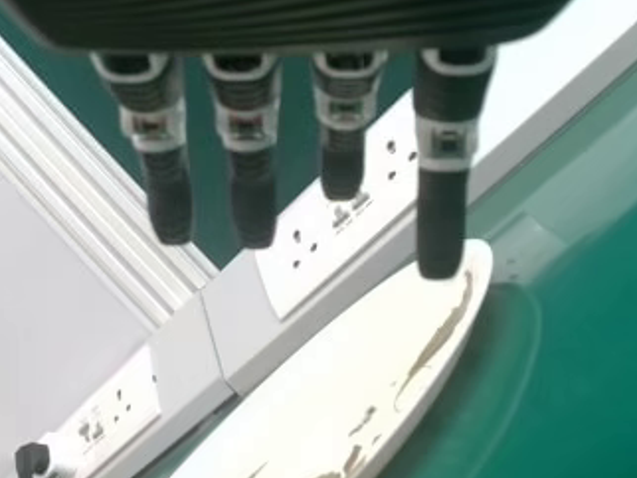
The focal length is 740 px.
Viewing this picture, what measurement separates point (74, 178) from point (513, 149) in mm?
465

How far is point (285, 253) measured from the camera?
2.093 feet

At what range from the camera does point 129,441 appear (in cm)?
70.5

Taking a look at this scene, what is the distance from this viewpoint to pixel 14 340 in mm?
852

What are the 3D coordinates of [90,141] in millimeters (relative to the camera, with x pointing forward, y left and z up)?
(744, 235, 102)

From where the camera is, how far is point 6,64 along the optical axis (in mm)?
745

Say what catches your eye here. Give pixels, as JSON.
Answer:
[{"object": "plug", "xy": [36, 459]}, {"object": "plate", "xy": [275, 463]}]

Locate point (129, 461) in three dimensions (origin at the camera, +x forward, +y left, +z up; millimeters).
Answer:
(703, 185, -221)

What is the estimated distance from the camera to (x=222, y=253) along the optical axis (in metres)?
0.740

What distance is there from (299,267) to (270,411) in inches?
7.36

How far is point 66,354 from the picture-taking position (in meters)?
0.837

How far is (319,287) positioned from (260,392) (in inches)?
5.30

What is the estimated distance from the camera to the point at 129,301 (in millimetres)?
788

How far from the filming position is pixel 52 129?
2.470 feet

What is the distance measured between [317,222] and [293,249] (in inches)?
1.27
